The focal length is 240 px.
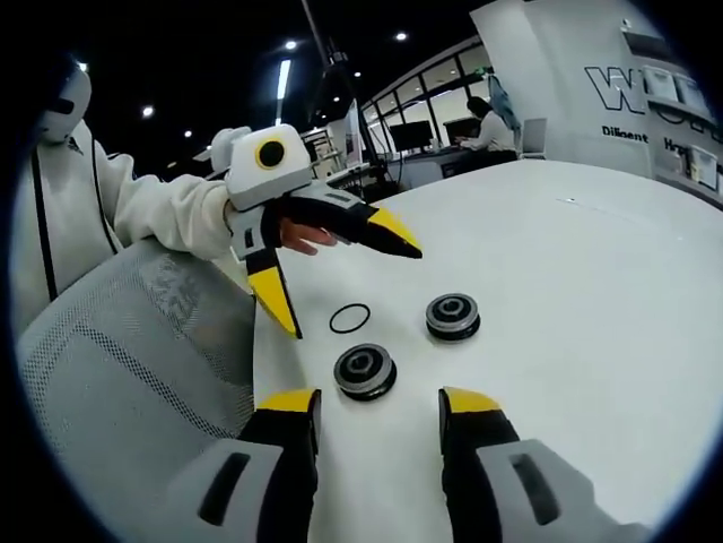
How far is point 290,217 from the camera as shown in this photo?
217 millimetres

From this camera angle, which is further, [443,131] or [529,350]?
[443,131]

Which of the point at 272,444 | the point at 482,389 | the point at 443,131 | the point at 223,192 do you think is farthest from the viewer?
the point at 443,131

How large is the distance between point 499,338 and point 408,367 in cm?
7.2

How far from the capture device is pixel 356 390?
0.142 meters

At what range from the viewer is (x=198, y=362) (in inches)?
6.78

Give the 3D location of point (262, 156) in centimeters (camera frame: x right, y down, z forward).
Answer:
(-8.9, -9.7, 15.9)

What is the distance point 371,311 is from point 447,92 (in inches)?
172.68

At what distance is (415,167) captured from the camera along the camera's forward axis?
7.150 feet

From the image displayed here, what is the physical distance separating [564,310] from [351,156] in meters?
0.898

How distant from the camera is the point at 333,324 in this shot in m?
0.238

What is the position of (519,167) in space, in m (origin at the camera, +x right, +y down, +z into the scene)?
(0.539, -0.407, 0.701)

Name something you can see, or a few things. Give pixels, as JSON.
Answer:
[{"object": "loose black ring", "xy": [349, 318]}]

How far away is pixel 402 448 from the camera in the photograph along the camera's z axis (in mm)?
111

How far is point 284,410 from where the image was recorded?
8.7 centimetres

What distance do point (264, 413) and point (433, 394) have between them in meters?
0.103

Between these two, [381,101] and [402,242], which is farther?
[381,101]

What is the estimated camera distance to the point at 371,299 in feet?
0.841
